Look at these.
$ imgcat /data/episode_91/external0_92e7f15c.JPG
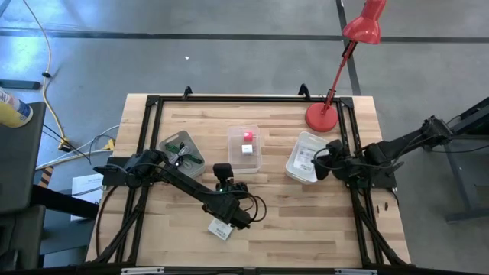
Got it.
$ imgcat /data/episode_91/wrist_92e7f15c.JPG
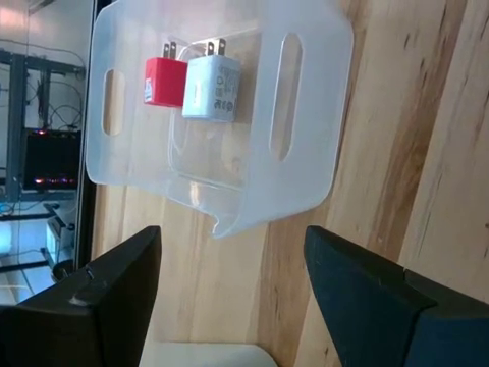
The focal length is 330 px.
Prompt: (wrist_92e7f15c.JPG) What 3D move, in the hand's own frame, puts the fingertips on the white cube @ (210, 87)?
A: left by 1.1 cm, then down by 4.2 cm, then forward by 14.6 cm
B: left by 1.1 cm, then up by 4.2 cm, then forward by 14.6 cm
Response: B

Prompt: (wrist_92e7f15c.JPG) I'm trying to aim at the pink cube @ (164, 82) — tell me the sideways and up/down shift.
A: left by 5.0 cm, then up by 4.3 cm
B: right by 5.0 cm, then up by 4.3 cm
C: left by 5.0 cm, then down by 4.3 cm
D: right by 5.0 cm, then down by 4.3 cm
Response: A

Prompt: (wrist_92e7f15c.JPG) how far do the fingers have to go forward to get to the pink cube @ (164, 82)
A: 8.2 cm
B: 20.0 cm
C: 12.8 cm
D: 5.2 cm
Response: B

